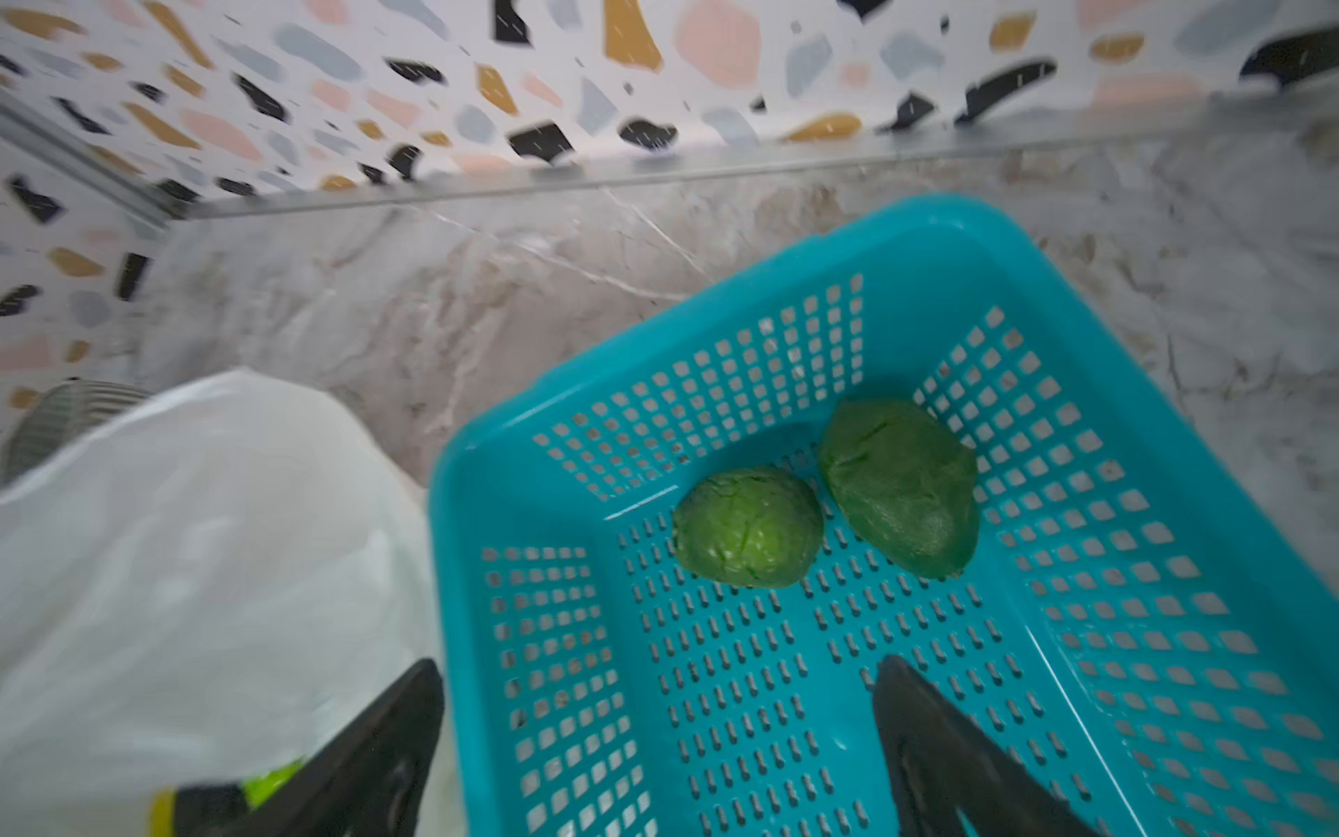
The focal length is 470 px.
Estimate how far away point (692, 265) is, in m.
0.33
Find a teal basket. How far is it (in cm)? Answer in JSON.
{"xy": [1132, 635], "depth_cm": 17.3}
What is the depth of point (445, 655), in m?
0.18
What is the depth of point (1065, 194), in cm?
27.8
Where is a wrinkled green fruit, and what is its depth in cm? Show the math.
Location: (746, 518)
Endpoints: (675, 527), (823, 527)
Apparent size = 823 - 675 = 148 px
True size ≈ 7.0 cm
Depth = focal length * true size / apparent size = 470 * 7.0 / 148 = 22.2 cm
